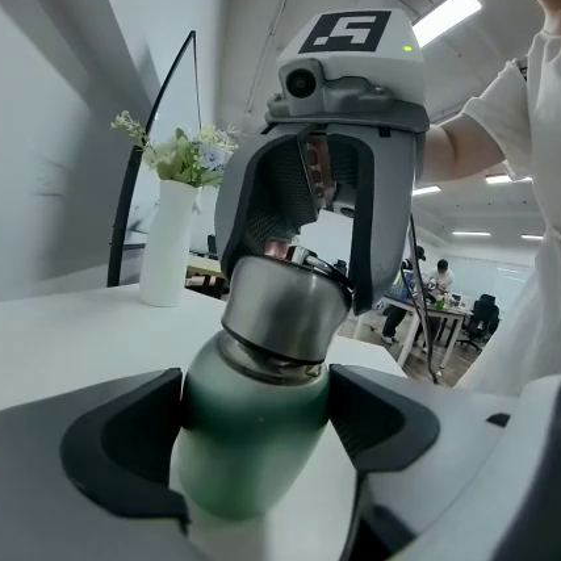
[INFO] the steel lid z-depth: 0.074 meters
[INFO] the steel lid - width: 0.050 meters
